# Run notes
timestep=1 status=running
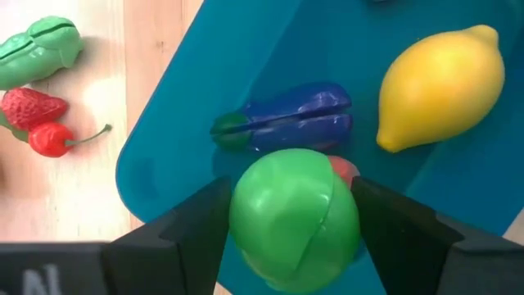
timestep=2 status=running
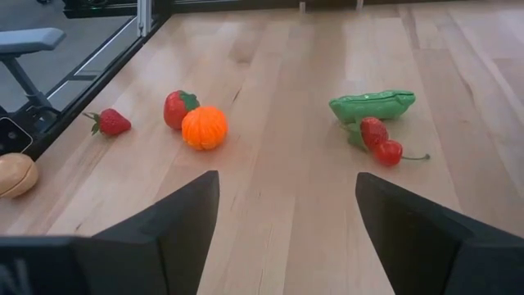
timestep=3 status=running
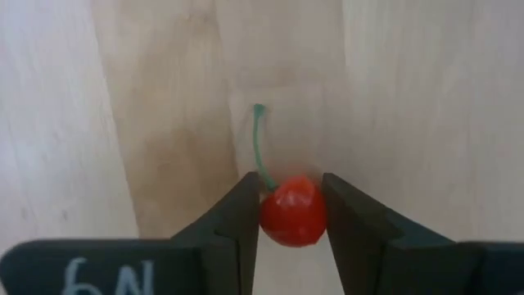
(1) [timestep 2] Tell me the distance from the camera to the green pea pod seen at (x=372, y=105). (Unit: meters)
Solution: 0.291 m
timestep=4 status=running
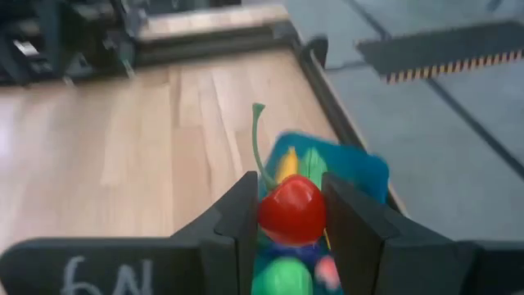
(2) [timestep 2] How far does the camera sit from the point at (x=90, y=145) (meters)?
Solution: 0.342 m
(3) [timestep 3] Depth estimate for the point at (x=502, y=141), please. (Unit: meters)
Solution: 0.109 m
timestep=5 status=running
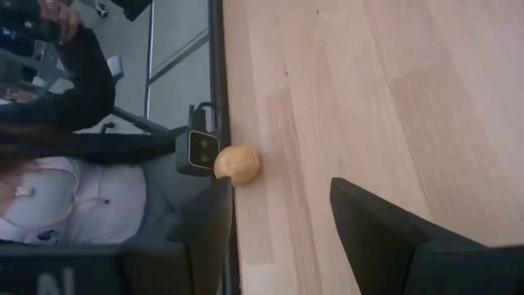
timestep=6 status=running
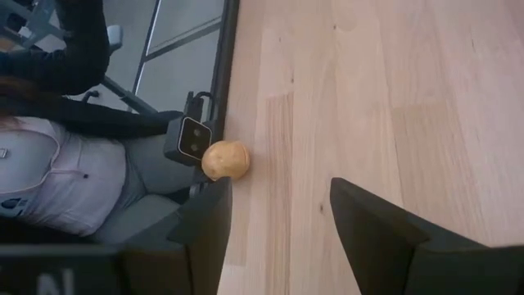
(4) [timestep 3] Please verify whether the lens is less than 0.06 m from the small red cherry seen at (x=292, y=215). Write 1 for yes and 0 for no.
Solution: 0
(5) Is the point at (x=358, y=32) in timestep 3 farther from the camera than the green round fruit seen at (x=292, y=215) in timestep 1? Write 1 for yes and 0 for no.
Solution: 1
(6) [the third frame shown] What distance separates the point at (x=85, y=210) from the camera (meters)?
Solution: 0.116 m
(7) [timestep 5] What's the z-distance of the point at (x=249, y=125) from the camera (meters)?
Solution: 0.327 m
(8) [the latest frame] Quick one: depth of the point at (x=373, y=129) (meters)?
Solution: 0.238 m
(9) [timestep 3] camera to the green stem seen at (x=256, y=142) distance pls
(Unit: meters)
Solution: 0.110 m
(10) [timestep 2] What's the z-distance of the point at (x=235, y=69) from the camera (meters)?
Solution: 0.423 m
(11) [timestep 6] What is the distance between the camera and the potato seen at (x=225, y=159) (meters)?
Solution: 0.272 m
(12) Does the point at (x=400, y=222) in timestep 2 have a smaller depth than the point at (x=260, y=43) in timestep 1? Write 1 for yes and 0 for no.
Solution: 1
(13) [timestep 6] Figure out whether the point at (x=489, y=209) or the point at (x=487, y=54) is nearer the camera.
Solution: the point at (x=489, y=209)
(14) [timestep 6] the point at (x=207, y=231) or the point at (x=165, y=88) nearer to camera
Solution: the point at (x=207, y=231)
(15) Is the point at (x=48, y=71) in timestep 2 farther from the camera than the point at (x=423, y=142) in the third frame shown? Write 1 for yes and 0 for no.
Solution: 1
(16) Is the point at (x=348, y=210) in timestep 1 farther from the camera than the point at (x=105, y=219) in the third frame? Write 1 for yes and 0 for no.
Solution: 0
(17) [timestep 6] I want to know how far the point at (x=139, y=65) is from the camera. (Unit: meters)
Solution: 2.598 m
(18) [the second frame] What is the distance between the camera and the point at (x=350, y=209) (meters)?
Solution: 0.241 m
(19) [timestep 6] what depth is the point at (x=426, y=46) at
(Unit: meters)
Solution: 0.238 m
